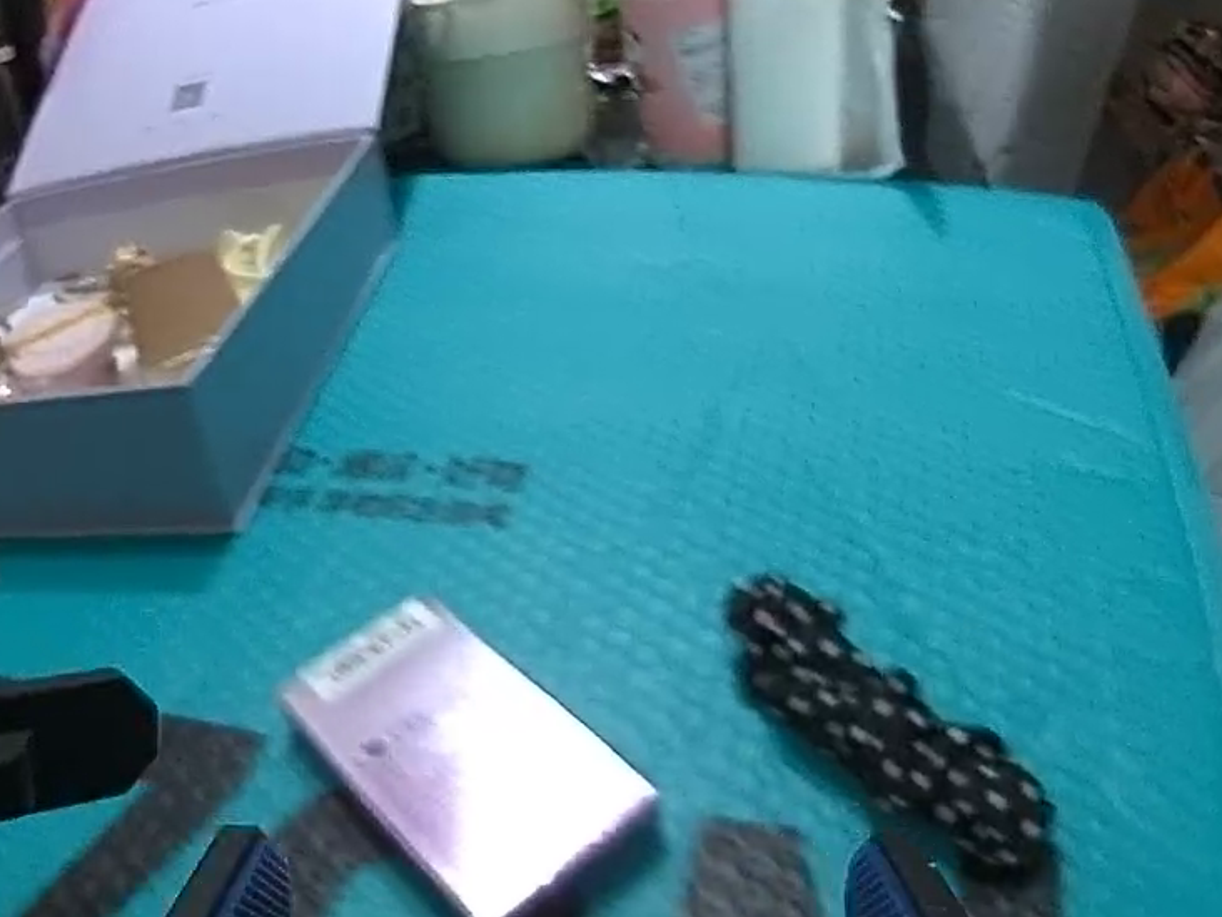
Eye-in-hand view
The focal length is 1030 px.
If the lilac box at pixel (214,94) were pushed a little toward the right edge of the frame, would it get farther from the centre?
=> No.
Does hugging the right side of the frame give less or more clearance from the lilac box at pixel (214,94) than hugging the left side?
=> More.
